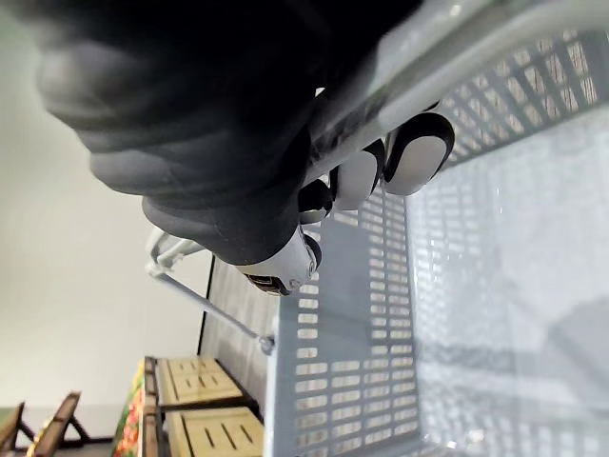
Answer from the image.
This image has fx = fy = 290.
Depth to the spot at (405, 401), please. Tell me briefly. Depth: 0.307 m.
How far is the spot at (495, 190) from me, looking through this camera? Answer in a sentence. Its depth is about 0.273 m.
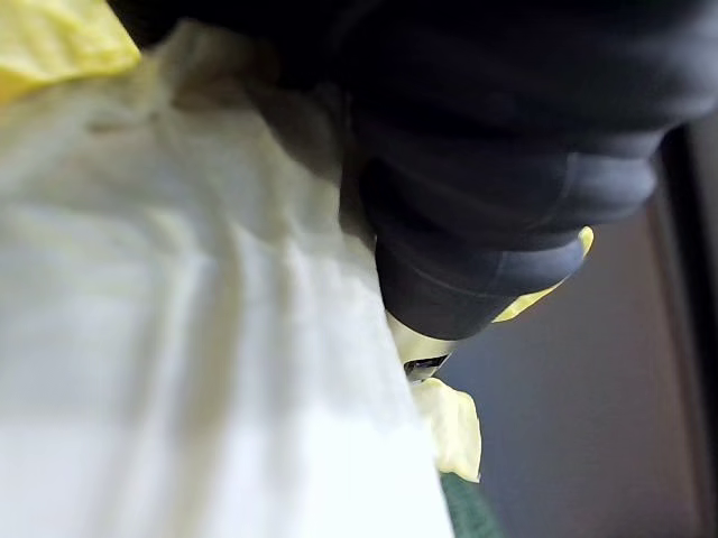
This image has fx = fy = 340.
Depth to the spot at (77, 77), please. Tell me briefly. Depth: 0.066 m.
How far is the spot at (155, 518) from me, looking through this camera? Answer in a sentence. Its depth is about 0.061 m.
